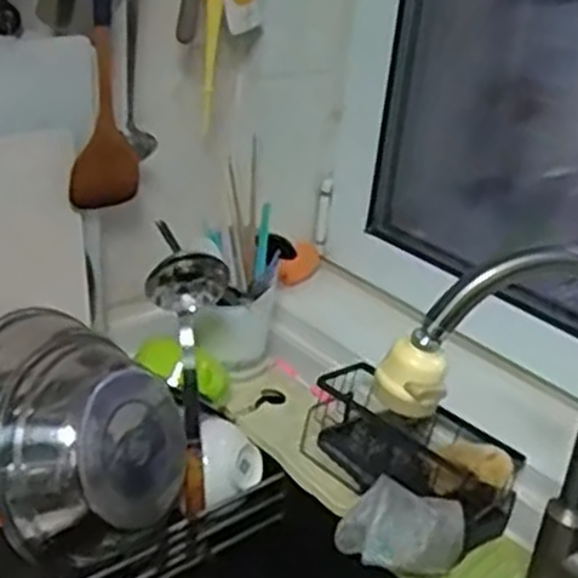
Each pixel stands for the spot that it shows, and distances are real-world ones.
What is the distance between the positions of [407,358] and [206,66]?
1.834 feet

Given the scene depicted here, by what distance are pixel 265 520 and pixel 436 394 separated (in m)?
0.444

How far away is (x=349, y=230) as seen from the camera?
4.301 ft

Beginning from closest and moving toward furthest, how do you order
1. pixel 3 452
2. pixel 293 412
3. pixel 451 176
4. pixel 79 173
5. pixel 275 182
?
pixel 3 452 < pixel 79 173 < pixel 293 412 < pixel 275 182 < pixel 451 176

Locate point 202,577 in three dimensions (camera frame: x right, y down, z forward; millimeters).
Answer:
(-104, 347, 1087)

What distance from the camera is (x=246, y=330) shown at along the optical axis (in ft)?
3.737

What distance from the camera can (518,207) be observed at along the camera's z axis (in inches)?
60.48

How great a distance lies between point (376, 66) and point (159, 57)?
318 millimetres

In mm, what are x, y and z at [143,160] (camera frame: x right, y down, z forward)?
(-174, -154, 1056)

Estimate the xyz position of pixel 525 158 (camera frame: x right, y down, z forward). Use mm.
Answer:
(397, -220, 1496)

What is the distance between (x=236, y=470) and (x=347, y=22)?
59.3 centimetres

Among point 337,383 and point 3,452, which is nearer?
point 3,452

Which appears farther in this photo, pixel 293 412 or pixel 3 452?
pixel 293 412

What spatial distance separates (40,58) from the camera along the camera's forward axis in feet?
3.043

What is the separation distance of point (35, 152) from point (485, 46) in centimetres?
70.9

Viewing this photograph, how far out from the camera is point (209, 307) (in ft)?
3.552

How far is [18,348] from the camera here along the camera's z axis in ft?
3.060

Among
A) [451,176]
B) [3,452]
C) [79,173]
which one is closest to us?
[3,452]

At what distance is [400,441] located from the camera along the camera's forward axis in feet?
3.235

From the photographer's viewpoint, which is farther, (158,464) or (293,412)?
(293,412)

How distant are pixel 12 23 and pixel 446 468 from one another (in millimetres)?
689

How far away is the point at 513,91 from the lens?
141.2cm

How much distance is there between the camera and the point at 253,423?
108.2cm
